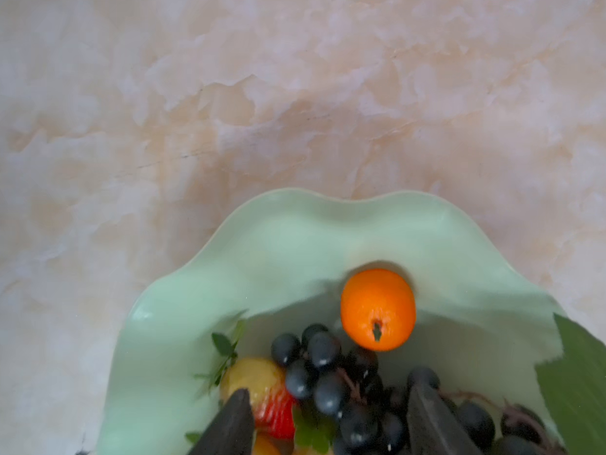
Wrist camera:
The displacement taking the round orange at (377, 301) to the fruit bowl at (273, 266), expressed in the camera's left/right, up/down and forward/back, is 5.5 centimeters to the left, 1.7 centimeters up and 0.1 centimeters back.
To reach the round orange at (377, 301), the strawberry at (257, 374) would have to move horizontally in the image, toward the right.
Sliding the round orange at (377, 301) over to the strawberry at (257, 374) would move it in the image in this vertical direction: down.
